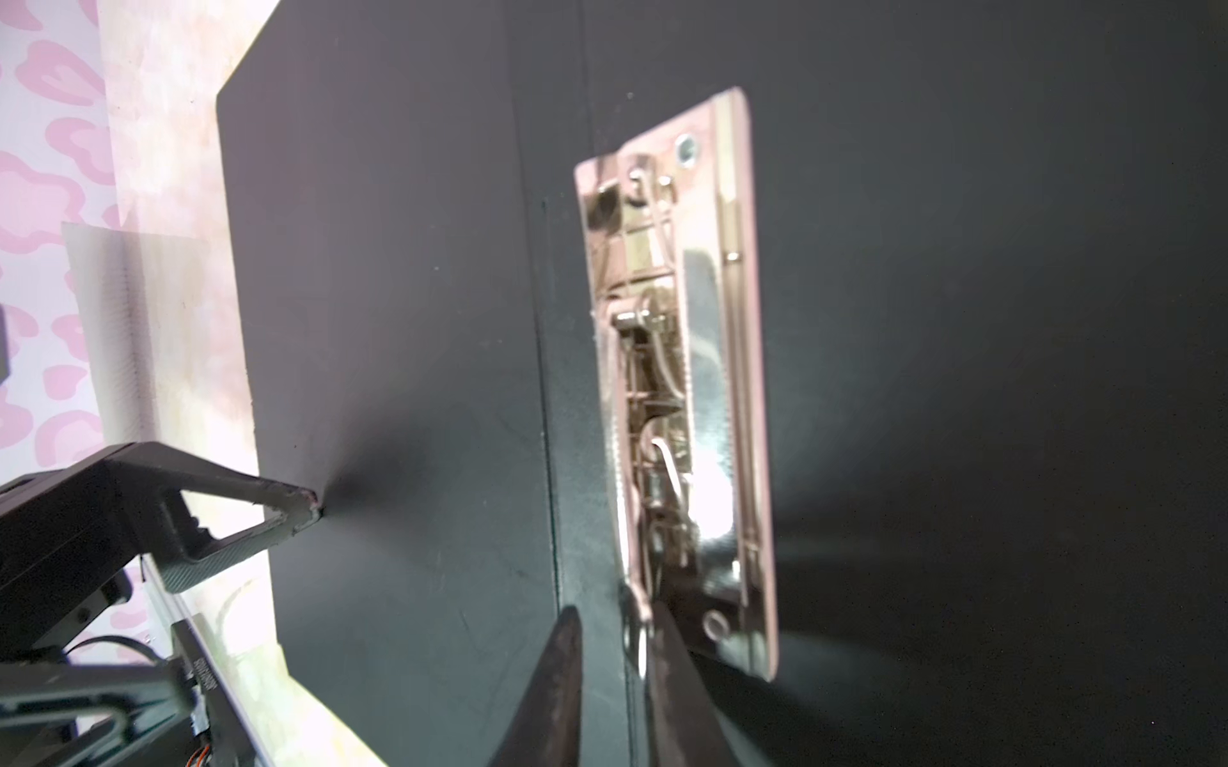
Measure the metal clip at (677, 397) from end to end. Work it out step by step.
Real size ≈ 10.0 cm
Opposite edges: (660, 125), (693, 650)
Size in pixels = √((693 − 660)² + (650 − 125)²) = 526 px
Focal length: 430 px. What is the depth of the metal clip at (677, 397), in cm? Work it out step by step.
Distance from the camera = focal length × real size ÷ size in pixels = 430 × 10.0 ÷ 526 = 8.2 cm
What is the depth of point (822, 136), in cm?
6.7
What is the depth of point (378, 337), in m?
0.149
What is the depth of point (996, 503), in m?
0.061
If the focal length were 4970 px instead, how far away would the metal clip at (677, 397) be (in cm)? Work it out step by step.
Distance from the camera = focal length × real size ÷ size in pixels = 4970 × 10.0 ÷ 526 = 94.5 cm
